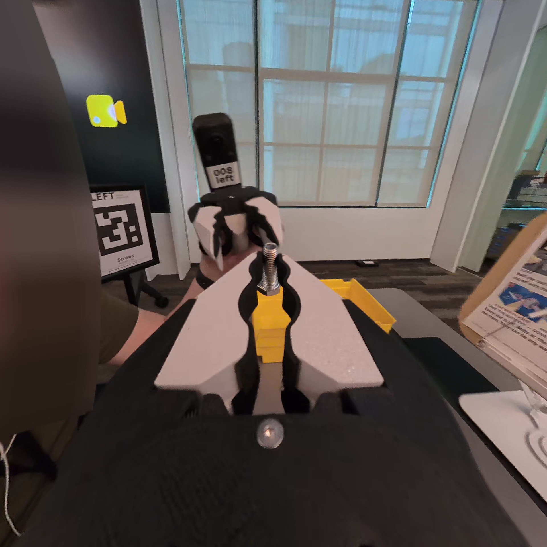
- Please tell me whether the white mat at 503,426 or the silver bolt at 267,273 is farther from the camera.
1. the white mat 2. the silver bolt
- 1
